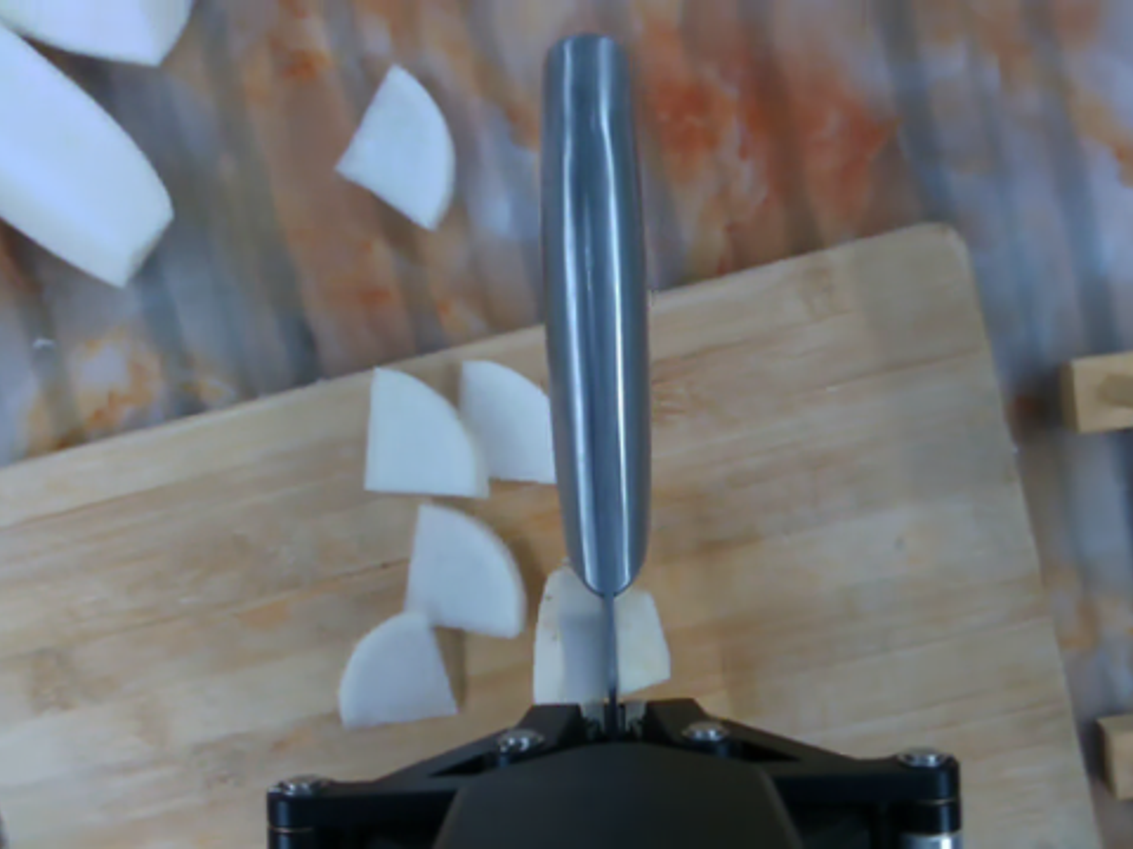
Operator: Planning a pinch grasp: is the white radish at column 395, row 163 narrower than the 4.9 centimetres finger gap?
[1] Yes
[2] No
Robot: 1
Operator: At what distance from the camera does the wooden cutting board at column 159, row 569 appear?
[1] 56.8 centimetres
[2] 33.0 centimetres
Robot: 2
Operator: Say the depth of the white radish at column 395, row 163.
[1] 22.0 centimetres
[2] 32.7 centimetres
Robot: 2
